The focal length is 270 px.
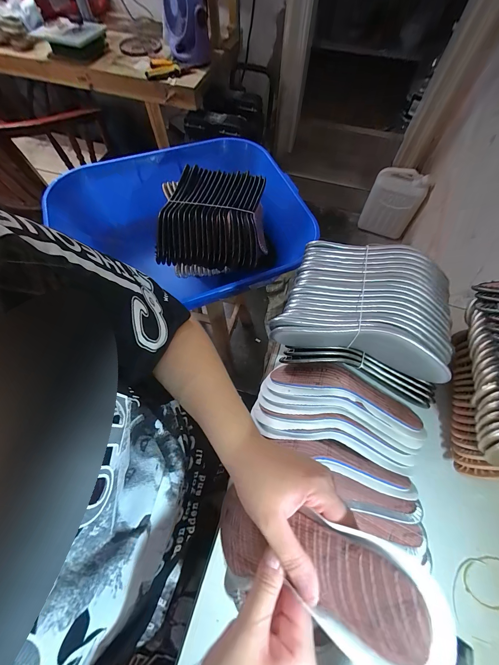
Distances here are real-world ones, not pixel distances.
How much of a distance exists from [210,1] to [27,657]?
1791mm

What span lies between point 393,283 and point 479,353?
5.69 inches

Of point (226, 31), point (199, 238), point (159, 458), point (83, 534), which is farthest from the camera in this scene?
point (226, 31)

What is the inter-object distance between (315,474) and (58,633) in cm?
21.1

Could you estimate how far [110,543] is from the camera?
0.25 m

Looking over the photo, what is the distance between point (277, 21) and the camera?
4.329 feet

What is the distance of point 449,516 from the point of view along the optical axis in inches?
14.73

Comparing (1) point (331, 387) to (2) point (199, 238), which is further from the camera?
(2) point (199, 238)

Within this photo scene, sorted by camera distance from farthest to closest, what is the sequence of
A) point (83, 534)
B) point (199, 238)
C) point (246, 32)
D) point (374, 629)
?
point (246, 32)
point (199, 238)
point (83, 534)
point (374, 629)

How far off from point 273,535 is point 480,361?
1.128 feet

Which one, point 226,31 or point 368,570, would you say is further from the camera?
point 226,31

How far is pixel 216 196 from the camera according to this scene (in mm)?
666

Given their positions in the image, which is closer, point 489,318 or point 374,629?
point 374,629

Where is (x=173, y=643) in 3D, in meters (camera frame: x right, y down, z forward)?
(-0.108, 0.441, 0.385)

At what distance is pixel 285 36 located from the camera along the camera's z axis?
1.35 meters

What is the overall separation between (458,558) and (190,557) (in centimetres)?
37.1

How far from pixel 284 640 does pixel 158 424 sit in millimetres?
236

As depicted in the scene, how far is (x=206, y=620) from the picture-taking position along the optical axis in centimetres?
34.2

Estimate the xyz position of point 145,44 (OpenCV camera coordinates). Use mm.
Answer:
(-407, -1131, 1066)

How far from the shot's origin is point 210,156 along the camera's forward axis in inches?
32.90

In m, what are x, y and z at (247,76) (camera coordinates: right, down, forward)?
(-0.009, -1.329, 1.409)

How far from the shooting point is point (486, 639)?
1.075 feet

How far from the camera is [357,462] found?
14.71 inches
